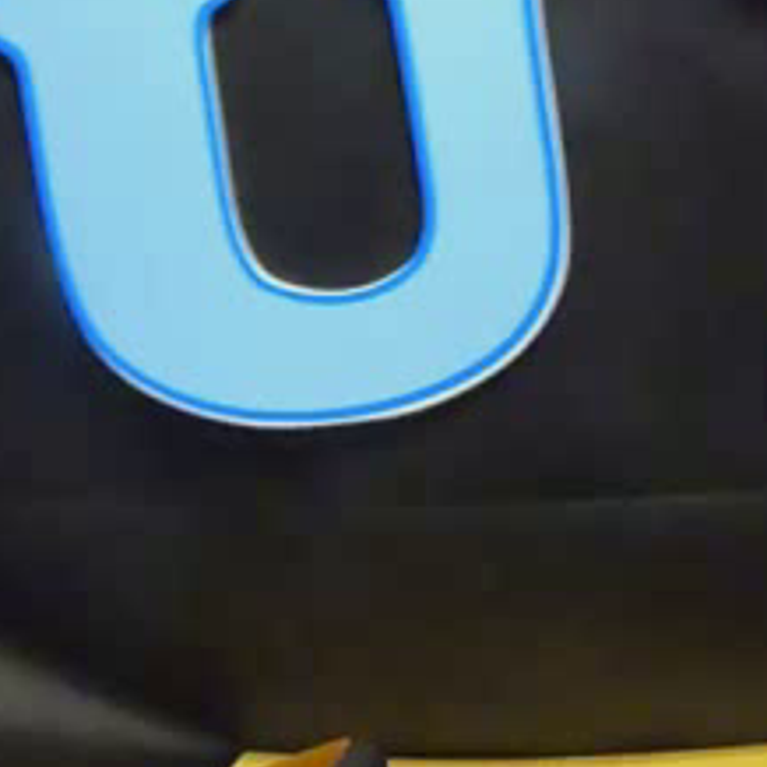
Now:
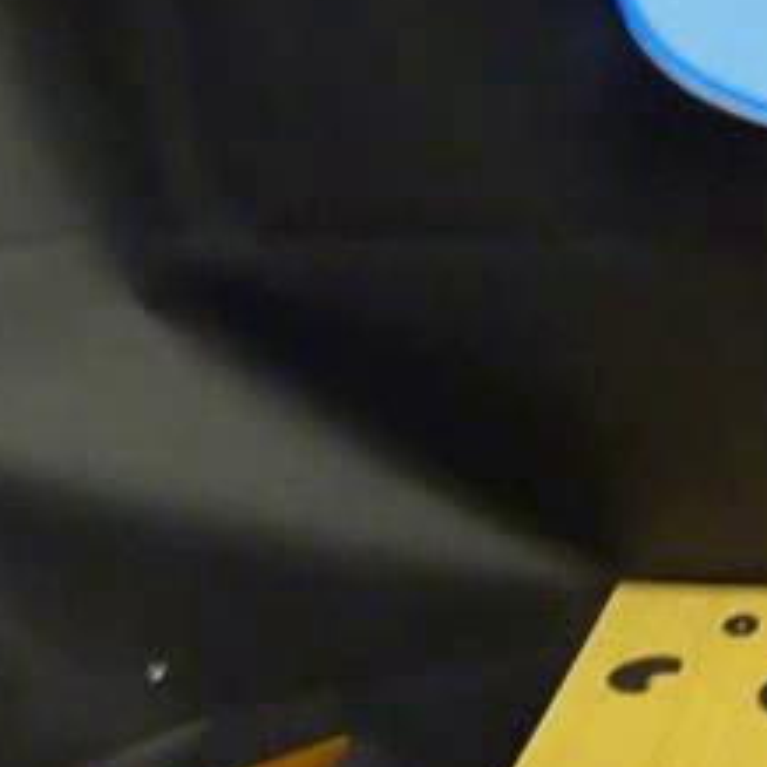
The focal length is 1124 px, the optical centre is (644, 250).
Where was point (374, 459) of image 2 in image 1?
out of view
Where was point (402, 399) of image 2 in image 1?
[5, 617]
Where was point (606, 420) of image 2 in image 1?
[161, 637]
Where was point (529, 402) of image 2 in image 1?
[98, 622]
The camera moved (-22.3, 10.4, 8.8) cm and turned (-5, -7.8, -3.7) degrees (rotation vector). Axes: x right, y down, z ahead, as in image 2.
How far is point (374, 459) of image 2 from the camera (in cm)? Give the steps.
In image 1: out of view, so can't triangulate
Estimated depth ≈ 65.9 cm
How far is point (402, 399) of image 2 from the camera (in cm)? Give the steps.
In image 1: (5, 617)
Lens distortion: too large to triangulate
Estimated depth ≈ 64.3 cm
